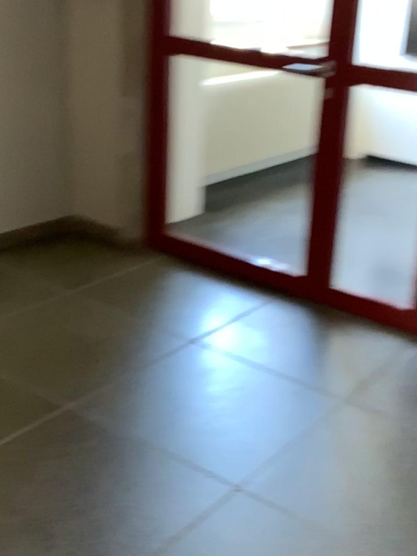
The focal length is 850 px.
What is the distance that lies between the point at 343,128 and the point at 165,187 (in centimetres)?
134

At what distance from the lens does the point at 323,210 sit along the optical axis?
366 centimetres

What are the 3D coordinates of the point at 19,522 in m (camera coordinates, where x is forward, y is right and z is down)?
(2.36, -0.51, 0.66)

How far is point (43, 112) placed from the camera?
14.4 feet

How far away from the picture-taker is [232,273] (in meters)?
4.12

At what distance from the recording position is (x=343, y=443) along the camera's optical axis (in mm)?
2790

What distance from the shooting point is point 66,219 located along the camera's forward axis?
455cm

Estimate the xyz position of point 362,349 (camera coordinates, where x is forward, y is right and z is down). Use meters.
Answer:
(3.44, 0.63, 0.29)

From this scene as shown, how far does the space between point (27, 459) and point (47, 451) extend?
0.07 meters

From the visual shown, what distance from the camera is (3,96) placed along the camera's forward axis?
4.13 m

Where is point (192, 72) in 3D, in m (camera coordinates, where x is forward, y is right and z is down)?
(4.42, -0.08, -1.08)

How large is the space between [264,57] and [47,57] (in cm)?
123

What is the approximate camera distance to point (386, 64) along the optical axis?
3373mm

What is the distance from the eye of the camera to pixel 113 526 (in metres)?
2.36

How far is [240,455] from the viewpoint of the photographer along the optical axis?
107 inches
